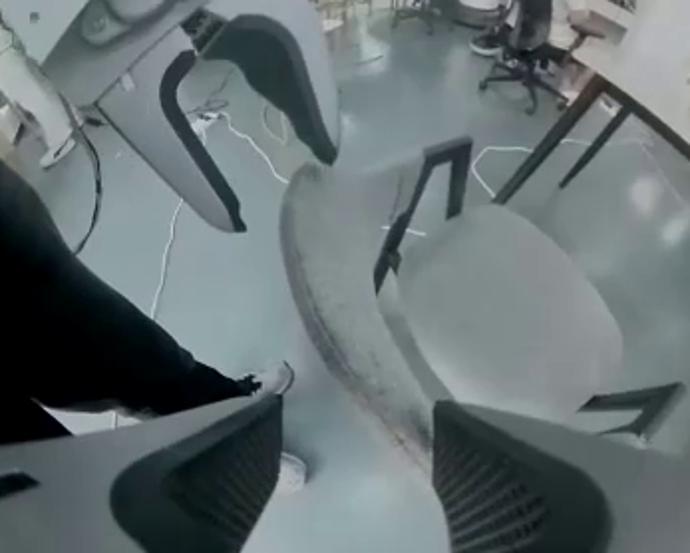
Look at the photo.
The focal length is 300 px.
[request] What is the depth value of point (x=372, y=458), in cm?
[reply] It's 76.7 centimeters away.
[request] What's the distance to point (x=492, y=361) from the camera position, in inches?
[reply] Around 18.3 inches.
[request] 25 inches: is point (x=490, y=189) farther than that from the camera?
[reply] yes
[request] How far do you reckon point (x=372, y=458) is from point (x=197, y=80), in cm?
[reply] Approximately 252.9 centimeters.
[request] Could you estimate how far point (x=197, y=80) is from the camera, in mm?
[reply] Roughly 1846 millimeters.
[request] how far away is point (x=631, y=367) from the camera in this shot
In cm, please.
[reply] Roughly 83.8 centimeters.
